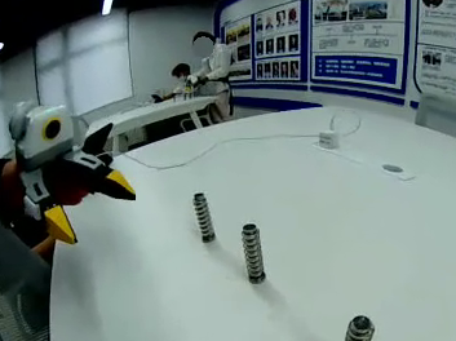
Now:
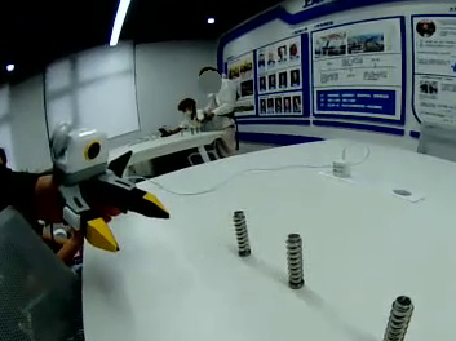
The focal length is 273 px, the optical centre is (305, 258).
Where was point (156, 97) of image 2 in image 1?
[151, 63]
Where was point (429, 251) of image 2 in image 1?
[414, 240]
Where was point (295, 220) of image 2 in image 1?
[270, 198]
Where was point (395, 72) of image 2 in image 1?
[398, 41]
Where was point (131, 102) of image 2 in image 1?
[124, 69]
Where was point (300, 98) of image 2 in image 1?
[298, 63]
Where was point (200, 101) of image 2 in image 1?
[195, 66]
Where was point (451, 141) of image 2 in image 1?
[452, 114]
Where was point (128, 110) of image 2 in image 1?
[121, 77]
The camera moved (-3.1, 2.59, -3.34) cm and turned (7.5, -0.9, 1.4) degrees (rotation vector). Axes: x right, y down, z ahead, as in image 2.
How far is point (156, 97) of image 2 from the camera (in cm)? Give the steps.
Match in image 1: (151, 63)
Lens distortion: too large to triangulate
Depth ≈ 349.4 cm
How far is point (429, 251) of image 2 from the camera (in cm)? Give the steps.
Match in image 1: (414, 240)
Lens distortion: too large to triangulate
Depth ≈ 34.3 cm
